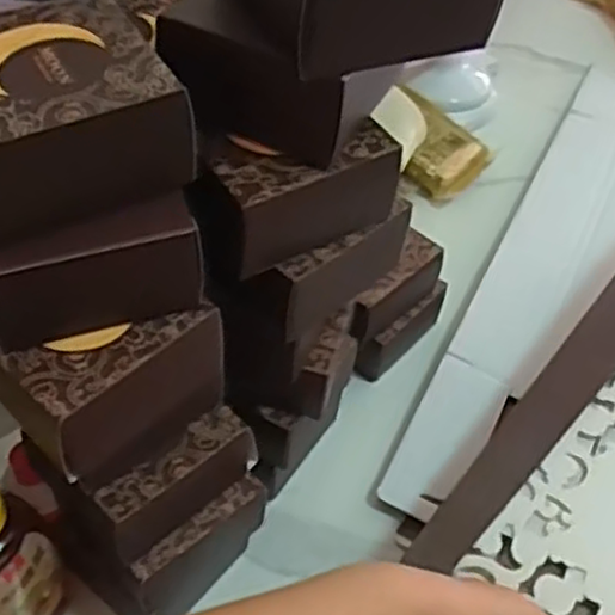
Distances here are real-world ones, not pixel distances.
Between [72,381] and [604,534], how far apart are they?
367mm

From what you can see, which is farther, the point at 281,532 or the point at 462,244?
the point at 462,244

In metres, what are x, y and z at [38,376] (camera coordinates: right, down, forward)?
(-0.110, 0.028, 0.334)

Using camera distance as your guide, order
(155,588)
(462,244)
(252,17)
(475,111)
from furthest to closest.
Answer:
(475,111) → (462,244) → (155,588) → (252,17)

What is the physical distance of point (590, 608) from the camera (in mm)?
506

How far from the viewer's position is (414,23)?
0.33 m

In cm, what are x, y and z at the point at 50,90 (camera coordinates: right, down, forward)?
(-9.6, -8.1, 30.8)

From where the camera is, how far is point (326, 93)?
33.1 centimetres

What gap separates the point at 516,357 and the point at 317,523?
0.656ft

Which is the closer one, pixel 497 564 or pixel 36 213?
pixel 36 213

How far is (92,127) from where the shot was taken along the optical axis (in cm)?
31.6

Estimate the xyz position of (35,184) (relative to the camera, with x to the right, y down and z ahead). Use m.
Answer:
(-0.104, -0.047, 0.315)

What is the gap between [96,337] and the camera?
0.35 metres

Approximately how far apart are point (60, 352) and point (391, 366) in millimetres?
342

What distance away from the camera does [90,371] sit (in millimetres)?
336

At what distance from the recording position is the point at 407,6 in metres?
0.32

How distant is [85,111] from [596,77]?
752 mm

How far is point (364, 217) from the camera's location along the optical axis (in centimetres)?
39.8

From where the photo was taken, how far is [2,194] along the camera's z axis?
0.31 m

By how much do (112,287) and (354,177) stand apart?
118 millimetres

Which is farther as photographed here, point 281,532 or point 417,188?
point 417,188

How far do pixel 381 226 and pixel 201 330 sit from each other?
10.9 centimetres

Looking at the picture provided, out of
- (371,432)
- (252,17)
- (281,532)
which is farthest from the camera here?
(371,432)
